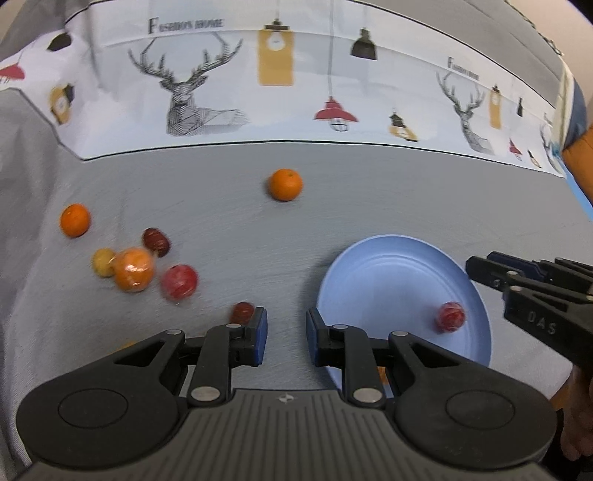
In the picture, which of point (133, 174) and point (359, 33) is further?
point (359, 33)

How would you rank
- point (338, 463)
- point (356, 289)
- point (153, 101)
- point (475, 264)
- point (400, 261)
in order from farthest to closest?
point (153, 101) > point (400, 261) > point (356, 289) > point (475, 264) > point (338, 463)

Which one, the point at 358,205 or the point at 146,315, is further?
the point at 358,205

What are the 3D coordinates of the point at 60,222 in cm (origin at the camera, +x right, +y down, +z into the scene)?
(-24.8, -2.7, 22.4)

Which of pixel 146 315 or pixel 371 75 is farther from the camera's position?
pixel 371 75

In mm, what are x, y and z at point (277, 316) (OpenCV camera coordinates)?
(-10, 61, 240)

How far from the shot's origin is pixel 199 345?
0.09m

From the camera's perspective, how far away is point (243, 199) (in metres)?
0.31

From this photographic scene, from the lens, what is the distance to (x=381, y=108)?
0.46m

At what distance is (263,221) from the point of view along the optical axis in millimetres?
299

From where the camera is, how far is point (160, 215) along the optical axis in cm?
27.9

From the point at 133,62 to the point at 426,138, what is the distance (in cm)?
56.1

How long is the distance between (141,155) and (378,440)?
0.39 meters

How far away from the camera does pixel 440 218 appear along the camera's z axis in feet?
1.15

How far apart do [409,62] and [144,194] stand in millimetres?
549

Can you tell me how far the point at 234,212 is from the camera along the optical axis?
0.982 feet

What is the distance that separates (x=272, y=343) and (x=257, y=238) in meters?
0.11

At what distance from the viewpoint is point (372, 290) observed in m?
0.26

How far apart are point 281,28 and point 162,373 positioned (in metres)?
0.51

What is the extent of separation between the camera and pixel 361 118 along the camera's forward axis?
1.461ft

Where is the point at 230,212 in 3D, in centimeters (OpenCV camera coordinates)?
(-6.4, -3.8, 29.8)

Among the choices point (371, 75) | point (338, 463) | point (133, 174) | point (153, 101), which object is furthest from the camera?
point (371, 75)

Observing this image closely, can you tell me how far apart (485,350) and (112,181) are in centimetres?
47.7
